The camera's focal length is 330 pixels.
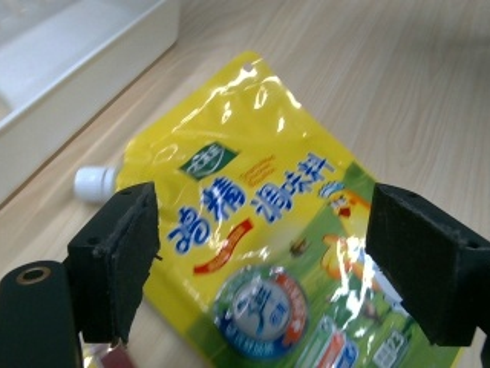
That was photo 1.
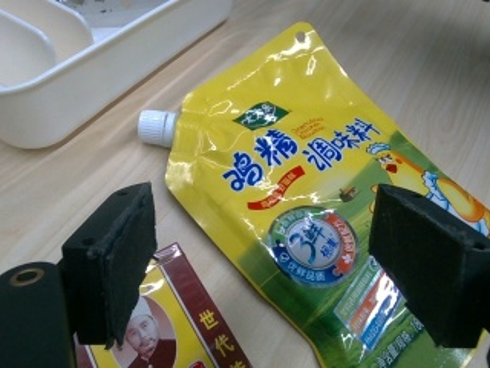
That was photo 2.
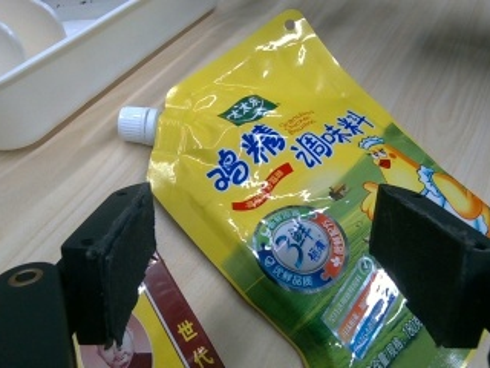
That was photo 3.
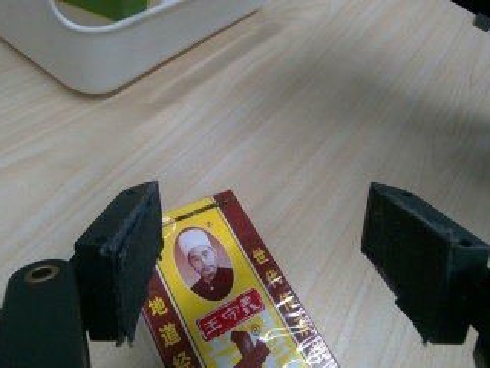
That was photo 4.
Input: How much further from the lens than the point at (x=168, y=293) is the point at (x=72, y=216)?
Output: Roughly 3.0 centimetres
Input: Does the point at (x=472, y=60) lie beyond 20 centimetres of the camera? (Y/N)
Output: Y
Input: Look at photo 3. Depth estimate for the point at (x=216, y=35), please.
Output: Roughly 26.2 centimetres
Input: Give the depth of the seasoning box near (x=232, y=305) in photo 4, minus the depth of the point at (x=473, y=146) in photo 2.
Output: -11.7 centimetres
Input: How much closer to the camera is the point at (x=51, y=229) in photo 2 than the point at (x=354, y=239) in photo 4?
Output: 3.3 centimetres
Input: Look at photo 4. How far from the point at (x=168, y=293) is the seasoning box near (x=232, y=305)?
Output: Roughly 2.5 centimetres
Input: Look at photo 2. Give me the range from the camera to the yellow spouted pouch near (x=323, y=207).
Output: Roughly 17.2 centimetres
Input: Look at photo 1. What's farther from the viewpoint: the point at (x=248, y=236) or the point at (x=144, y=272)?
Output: The point at (x=248, y=236)
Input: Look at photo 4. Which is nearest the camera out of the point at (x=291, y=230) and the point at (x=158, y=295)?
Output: The point at (x=158, y=295)
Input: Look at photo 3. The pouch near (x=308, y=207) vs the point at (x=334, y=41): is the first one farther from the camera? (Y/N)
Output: N
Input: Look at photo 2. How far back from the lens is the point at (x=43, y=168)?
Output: Roughly 18.4 centimetres
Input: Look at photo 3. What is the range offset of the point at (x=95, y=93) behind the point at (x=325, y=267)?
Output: Roughly 5.3 centimetres
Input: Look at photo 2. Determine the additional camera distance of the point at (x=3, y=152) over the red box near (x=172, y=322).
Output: Roughly 5.8 centimetres
